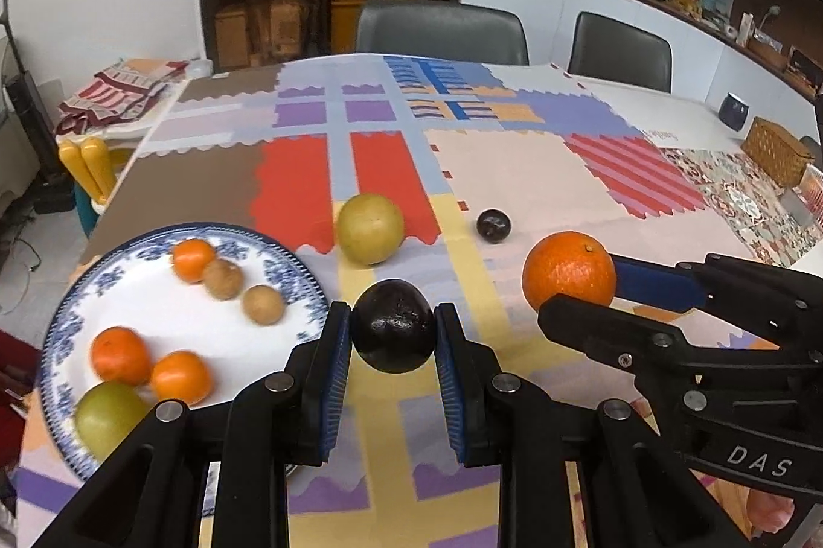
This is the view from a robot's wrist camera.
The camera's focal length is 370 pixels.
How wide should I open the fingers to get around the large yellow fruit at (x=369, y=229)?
0.048 meters
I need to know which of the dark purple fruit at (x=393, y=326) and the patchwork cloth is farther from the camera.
The patchwork cloth
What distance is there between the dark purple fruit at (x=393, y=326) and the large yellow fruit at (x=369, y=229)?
0.141 meters
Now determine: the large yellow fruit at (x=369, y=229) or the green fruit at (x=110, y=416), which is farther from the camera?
The large yellow fruit
